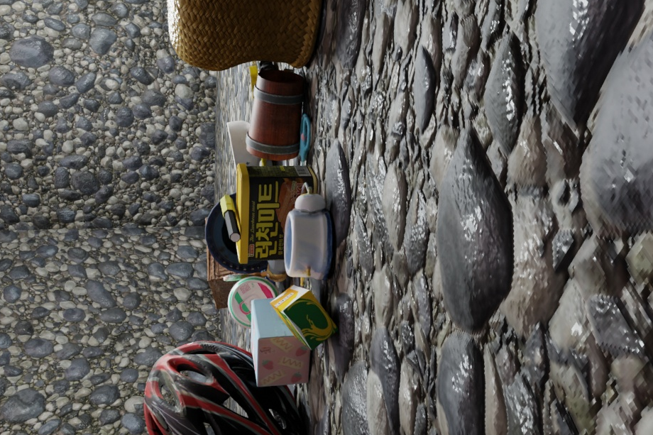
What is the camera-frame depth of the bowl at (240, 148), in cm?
123.7
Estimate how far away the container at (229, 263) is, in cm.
147.3
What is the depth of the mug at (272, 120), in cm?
95.6
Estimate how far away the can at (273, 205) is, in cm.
89.8
